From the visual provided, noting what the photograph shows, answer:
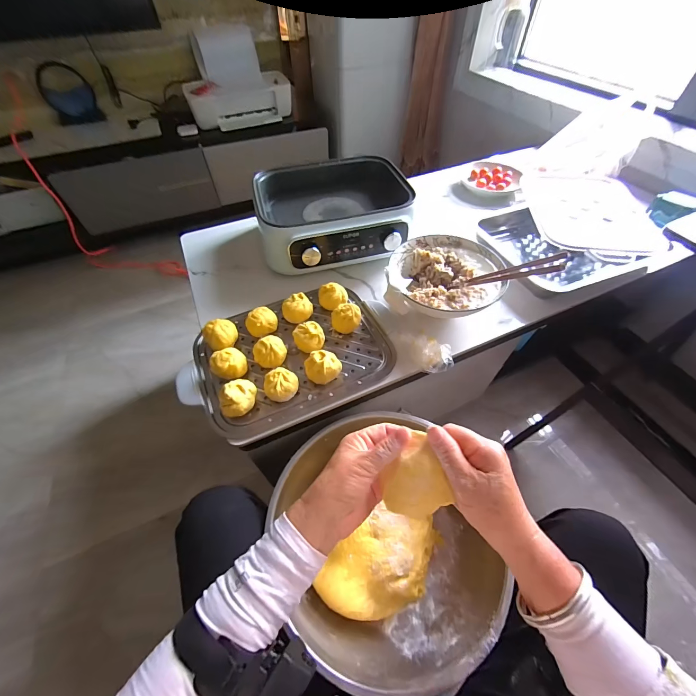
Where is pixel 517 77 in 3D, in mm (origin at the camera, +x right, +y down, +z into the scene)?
(605, -967, 1122)

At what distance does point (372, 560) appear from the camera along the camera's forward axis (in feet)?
1.382

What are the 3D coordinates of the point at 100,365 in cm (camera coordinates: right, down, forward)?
(-85.7, 6.0, 108.6)

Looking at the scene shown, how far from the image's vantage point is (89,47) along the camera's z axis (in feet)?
3.844

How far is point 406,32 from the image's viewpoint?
4.019ft

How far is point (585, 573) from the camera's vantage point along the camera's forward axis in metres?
0.258

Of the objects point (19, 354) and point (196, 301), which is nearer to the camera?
point (196, 301)

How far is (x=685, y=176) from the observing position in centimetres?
74.6

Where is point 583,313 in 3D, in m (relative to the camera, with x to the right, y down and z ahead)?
(0.720, -0.106, 0.960)

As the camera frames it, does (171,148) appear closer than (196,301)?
No

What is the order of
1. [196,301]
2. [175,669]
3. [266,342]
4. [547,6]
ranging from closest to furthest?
1. [175,669]
2. [266,342]
3. [196,301]
4. [547,6]

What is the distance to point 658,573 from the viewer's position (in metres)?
0.786

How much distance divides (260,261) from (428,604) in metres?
0.697

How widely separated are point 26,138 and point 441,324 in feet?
5.527

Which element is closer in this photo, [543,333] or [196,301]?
[196,301]

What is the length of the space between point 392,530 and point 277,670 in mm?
226

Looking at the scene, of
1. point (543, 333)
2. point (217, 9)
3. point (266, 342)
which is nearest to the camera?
point (266, 342)

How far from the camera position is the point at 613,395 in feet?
2.977

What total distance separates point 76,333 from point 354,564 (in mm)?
1165

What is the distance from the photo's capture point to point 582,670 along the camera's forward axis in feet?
0.765

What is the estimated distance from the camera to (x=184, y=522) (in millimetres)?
408

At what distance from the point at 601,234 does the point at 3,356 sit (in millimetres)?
1840

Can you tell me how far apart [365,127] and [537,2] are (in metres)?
0.699
